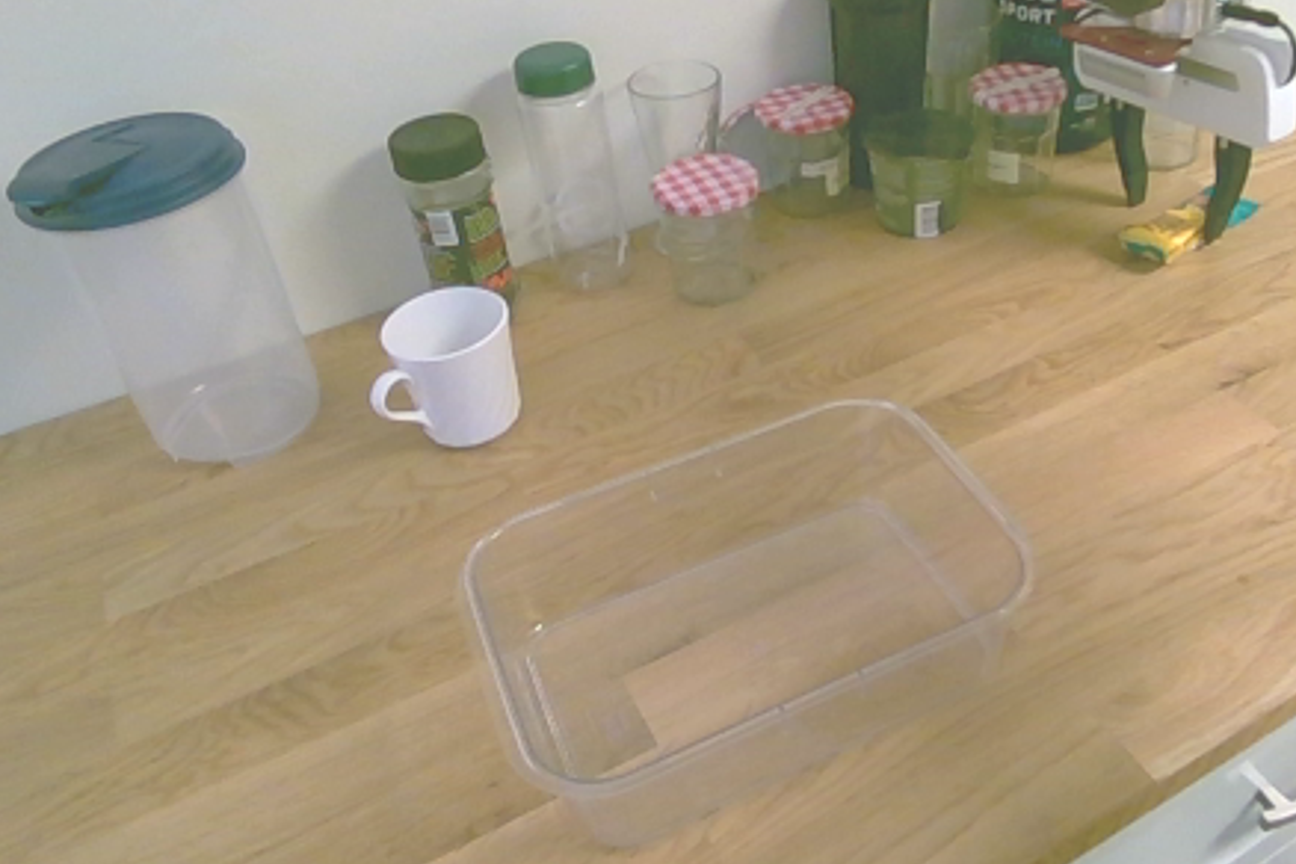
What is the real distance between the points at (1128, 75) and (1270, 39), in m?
0.131
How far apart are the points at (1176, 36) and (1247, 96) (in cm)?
7.0
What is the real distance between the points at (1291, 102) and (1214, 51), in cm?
6.5
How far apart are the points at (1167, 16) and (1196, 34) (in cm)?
3.0
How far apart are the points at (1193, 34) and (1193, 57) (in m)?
0.018
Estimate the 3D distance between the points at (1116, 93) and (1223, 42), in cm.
12.3
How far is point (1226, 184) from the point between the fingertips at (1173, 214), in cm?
7.6
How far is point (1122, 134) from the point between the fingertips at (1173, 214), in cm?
7.9
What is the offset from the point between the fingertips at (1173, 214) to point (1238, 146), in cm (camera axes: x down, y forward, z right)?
-3.9, -10.0, 1.6
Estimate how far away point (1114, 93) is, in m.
0.946
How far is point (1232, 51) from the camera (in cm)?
82.4
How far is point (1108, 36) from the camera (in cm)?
92.9
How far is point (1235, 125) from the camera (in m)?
0.849
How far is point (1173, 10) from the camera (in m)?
0.830
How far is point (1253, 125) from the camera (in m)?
0.835
